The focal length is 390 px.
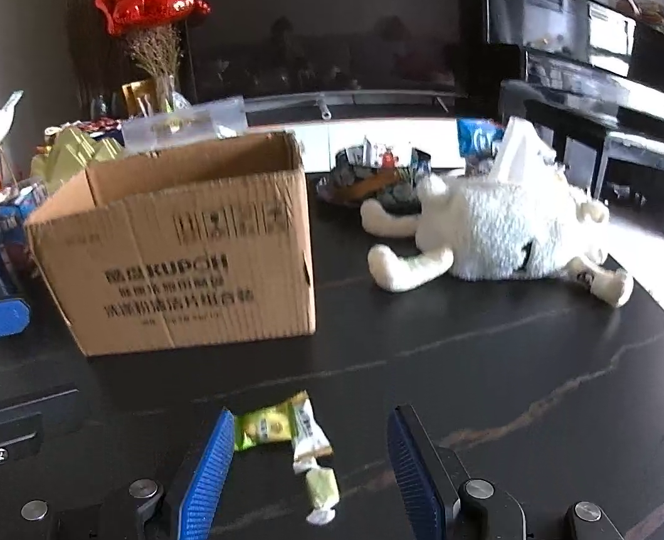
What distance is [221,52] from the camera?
4.814 ft

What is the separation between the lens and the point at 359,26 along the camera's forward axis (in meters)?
1.463

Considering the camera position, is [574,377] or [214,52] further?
[214,52]

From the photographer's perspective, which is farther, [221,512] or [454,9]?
[454,9]

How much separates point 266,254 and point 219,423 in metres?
0.194

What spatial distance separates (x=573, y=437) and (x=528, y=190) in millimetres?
261

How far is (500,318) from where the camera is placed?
35.6cm

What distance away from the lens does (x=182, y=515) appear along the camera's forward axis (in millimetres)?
66

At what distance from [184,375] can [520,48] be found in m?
1.490

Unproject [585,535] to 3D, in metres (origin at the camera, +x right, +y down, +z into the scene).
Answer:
(0.054, 0.052, 0.053)

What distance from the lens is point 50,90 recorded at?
2.108 metres

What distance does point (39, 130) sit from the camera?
2.241 meters

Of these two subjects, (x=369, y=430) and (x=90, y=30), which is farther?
(x=90, y=30)

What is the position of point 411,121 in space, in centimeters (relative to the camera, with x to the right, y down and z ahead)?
(31.0, -58.3, 141.3)

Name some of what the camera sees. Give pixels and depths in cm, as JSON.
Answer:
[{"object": "small pale-green sweet", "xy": [322, 492], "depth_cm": 20.6}, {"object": "cardboard box", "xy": [192, 255], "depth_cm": 28.0}, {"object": "plush rabbit", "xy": [500, 236], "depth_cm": 37.5}, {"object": "green snack packet", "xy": [264, 426], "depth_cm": 24.6}, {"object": "worktop", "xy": [525, 381], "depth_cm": 28.7}, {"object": "paler wrapper", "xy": [310, 434], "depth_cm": 24.4}]

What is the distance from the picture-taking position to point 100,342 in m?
0.312

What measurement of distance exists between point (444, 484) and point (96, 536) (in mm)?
79

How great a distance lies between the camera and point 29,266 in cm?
43.6
